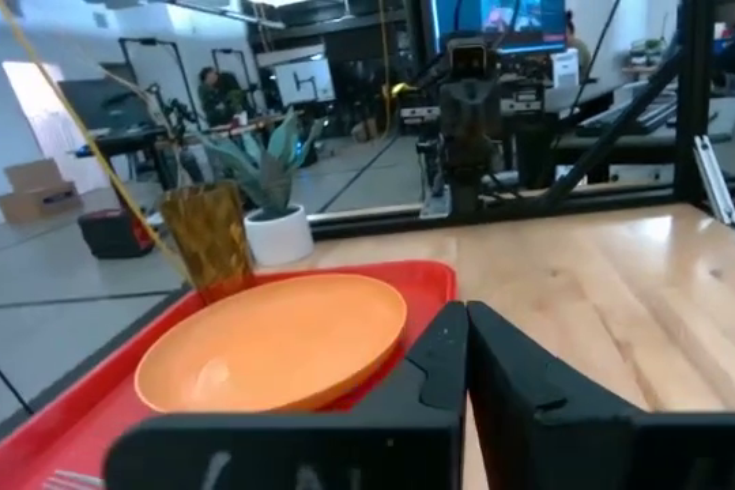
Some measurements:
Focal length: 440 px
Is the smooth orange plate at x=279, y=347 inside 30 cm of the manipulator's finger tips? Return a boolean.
False

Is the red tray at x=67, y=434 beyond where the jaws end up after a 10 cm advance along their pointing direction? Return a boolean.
True

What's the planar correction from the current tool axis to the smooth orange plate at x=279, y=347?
Left: 16.8 cm and down: 19.8 cm

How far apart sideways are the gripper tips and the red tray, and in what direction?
Left: 32.6 cm

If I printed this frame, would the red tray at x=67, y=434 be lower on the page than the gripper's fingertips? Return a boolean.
True

